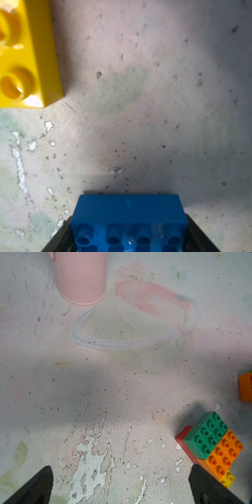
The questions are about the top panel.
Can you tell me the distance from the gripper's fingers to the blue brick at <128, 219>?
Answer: ~1.8 centimetres
